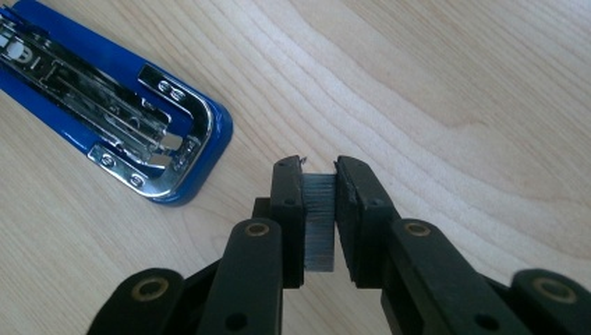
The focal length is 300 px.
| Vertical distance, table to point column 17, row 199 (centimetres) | 0 |
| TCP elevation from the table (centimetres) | 3 |
